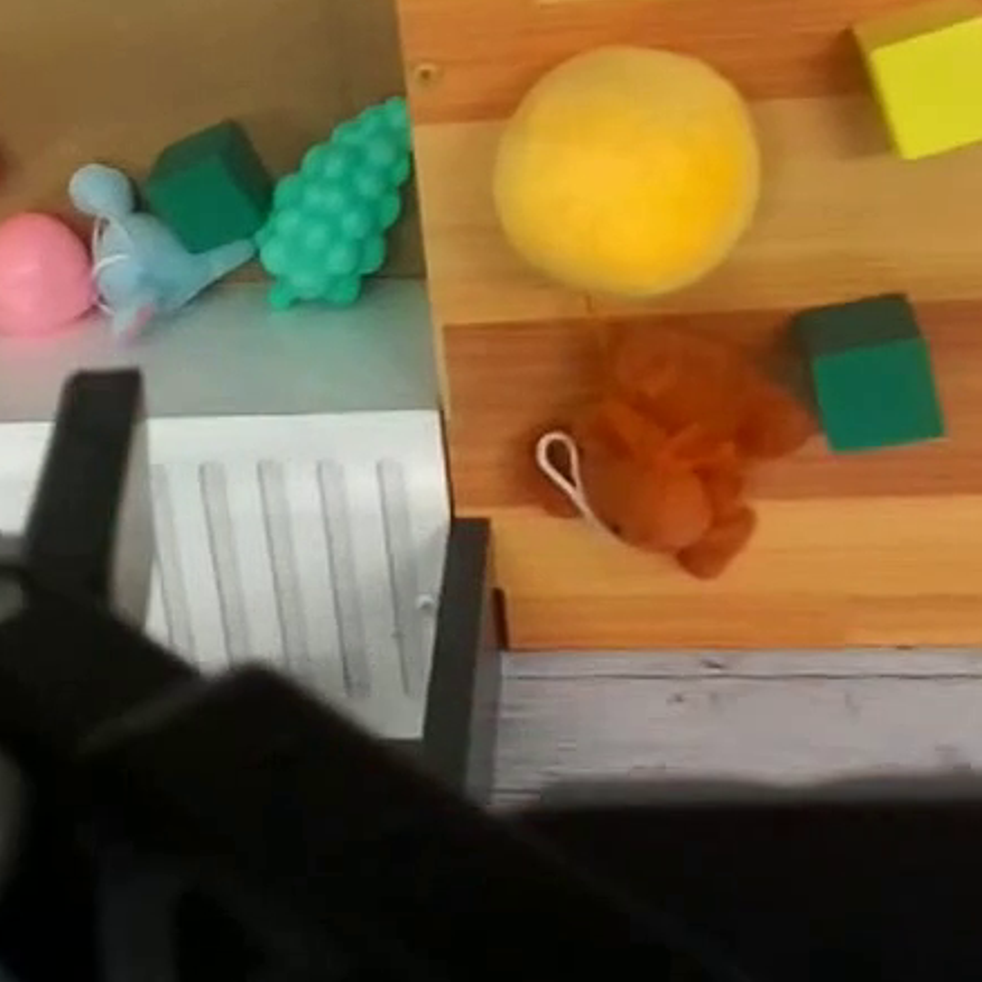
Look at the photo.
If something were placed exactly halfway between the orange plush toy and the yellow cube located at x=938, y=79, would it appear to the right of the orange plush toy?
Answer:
Yes.
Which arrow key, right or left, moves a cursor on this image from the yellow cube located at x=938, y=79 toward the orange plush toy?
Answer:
Left.
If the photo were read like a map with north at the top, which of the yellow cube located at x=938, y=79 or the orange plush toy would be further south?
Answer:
The orange plush toy.
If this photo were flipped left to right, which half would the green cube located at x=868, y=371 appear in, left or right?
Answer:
Left.
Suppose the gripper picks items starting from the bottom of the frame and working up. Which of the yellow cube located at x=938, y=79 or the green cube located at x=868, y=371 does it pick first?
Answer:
The green cube.
